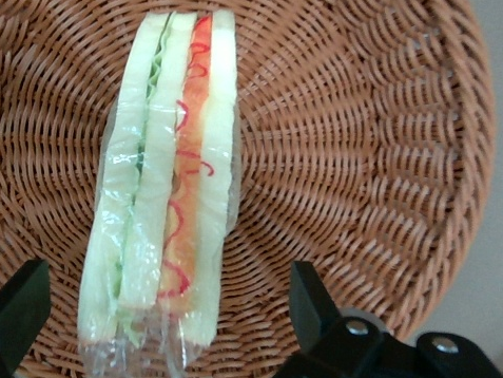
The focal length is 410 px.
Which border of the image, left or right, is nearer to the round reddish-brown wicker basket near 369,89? Right.
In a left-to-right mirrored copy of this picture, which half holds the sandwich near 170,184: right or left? Right.
